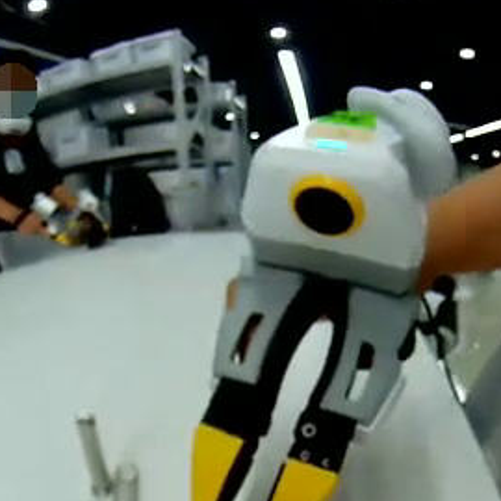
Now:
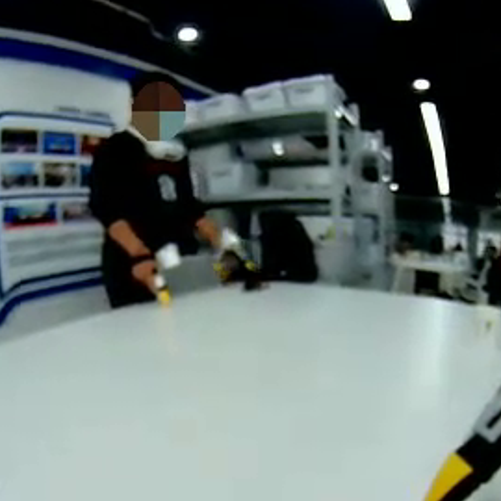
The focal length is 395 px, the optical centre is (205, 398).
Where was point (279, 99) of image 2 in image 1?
[126, 58]
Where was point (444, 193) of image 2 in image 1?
hidden
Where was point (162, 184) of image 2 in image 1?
[8, 158]
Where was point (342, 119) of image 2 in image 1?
[191, 73]
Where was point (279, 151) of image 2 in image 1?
[131, 110]
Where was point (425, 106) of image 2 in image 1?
[283, 54]
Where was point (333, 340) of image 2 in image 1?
[161, 279]
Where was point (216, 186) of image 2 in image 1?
[64, 153]
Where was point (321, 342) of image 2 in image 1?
[150, 282]
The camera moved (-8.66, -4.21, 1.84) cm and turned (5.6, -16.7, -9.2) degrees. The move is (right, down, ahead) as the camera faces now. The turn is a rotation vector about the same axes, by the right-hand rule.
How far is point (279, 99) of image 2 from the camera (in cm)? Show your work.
Match in image 1: (126, 58)
Lens distortion: too large to triangulate
Estimated depth ≈ 191.8 cm
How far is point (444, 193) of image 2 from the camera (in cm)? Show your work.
Match in image 1: hidden, so can't triangulate
Estimated depth ≈ 439.6 cm
